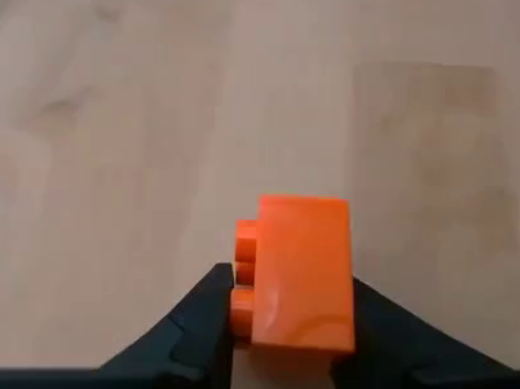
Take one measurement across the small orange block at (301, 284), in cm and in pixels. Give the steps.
True span ≈ 2.3 cm
Endpoints: (242, 284), (351, 284)
Apparent span = 351 - 242 = 109 px
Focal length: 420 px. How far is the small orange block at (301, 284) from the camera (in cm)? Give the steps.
Distance from the camera = focal length · true span / apparent span = 420 · 2.3 / 109 = 8.9 cm
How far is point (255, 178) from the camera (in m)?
0.129
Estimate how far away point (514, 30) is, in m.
0.152
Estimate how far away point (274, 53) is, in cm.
15.4
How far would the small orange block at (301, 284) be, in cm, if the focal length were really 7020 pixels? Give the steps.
Distance from the camera = focal length · true span / apparent span = 7020 · 2.3 / 109 = 148.1 cm
